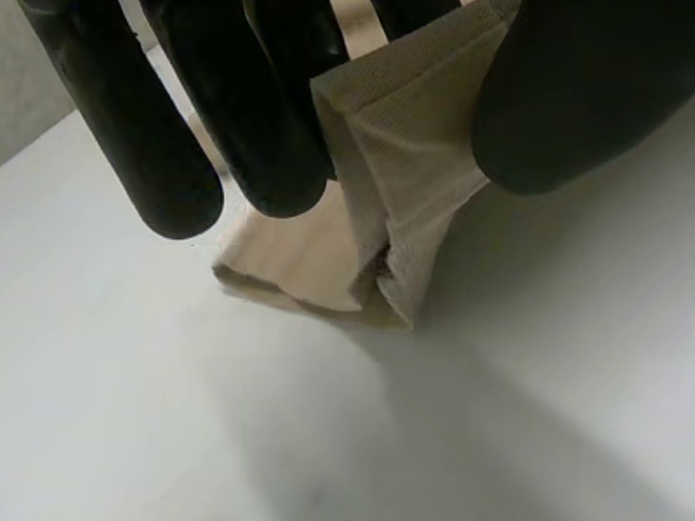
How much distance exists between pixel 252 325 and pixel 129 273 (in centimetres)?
12.3

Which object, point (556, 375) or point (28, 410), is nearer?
point (556, 375)

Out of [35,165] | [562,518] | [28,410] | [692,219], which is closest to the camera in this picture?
[562,518]

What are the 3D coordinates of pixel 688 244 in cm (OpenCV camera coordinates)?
(11.3, -0.6, 22.2)

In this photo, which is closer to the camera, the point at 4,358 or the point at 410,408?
the point at 410,408

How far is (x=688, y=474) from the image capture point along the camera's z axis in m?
0.176

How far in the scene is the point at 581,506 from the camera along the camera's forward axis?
0.183 metres

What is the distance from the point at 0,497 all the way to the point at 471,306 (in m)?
0.226

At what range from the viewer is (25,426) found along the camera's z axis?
1.110 ft

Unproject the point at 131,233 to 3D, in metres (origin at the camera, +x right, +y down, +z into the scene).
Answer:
(-0.135, -0.017, 0.429)

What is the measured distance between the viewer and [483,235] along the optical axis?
271mm

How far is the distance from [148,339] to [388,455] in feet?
0.529

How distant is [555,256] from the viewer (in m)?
0.246

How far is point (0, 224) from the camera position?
56.2cm

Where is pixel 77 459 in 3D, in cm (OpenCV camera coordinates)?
(-11.7, 8.6, 30.2)

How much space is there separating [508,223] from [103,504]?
19.4 cm

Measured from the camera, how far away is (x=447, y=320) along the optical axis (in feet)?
0.825

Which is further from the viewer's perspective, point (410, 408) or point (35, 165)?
point (35, 165)

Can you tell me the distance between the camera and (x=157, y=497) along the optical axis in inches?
10.35

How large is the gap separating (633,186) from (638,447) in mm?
105

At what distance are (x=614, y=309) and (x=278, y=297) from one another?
149 mm

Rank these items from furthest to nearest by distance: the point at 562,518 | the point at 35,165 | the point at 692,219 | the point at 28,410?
1. the point at 35,165
2. the point at 28,410
3. the point at 692,219
4. the point at 562,518

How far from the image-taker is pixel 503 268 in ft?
0.835
